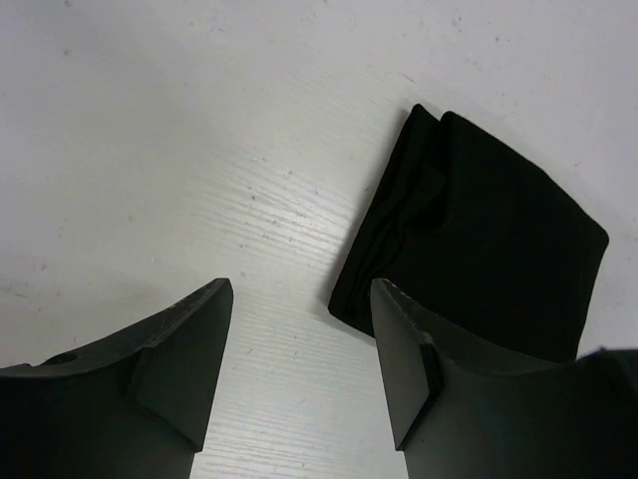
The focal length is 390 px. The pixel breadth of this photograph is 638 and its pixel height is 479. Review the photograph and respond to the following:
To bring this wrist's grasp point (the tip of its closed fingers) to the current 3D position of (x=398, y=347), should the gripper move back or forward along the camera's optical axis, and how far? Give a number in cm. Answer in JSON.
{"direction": "back", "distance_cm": 4.4}

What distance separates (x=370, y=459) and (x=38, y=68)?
29.9cm

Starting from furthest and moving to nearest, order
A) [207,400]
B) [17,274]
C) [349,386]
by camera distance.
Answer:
[349,386], [17,274], [207,400]

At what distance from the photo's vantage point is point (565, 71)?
1.114 ft

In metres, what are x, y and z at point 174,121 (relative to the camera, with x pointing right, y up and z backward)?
(-0.075, 0.068, -0.212)

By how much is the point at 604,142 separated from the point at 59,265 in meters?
0.448

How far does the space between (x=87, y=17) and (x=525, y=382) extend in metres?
0.243

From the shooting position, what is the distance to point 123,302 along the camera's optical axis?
20.2 centimetres

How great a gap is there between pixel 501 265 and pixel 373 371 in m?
0.130

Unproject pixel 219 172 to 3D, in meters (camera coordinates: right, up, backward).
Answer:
(-0.052, 0.042, -0.222)

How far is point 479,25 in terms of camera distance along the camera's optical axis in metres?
0.299

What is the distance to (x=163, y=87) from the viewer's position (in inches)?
8.25

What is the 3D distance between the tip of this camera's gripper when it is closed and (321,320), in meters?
0.103

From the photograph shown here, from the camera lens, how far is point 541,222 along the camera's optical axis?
0.298m

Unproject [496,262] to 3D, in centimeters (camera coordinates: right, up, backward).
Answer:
(14.1, -1.4, -29.5)

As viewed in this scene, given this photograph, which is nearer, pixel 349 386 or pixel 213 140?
pixel 213 140

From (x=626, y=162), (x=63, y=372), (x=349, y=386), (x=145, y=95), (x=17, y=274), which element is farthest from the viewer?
(x=626, y=162)

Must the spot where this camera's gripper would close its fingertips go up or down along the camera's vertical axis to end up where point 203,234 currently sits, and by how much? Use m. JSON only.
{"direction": "up", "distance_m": 0.023}

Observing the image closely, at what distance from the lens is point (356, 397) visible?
0.258m

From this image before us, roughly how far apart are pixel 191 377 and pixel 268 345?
13.2cm

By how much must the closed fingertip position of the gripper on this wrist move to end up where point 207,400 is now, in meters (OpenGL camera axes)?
(-0.027, -0.032, 0.029)

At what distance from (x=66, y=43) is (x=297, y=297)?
7.15 inches

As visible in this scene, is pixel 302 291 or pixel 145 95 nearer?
pixel 145 95

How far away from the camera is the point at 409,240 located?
26.1cm

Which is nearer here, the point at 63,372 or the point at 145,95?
the point at 63,372

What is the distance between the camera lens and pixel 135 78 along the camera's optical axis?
20.4cm

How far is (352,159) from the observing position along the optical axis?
0.838 feet
